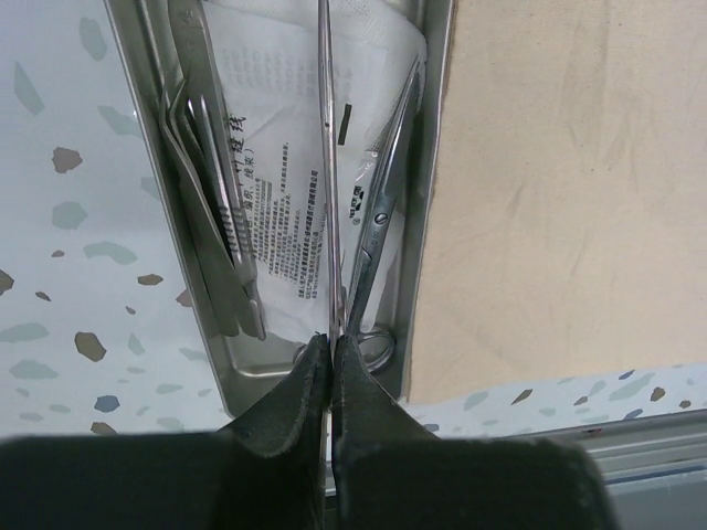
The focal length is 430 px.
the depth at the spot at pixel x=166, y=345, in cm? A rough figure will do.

21

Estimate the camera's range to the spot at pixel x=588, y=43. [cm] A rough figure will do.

15

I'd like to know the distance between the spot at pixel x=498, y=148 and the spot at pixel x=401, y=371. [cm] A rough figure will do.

13

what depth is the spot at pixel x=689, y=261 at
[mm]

226

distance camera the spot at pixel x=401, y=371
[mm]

237

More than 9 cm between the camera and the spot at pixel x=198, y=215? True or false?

True.

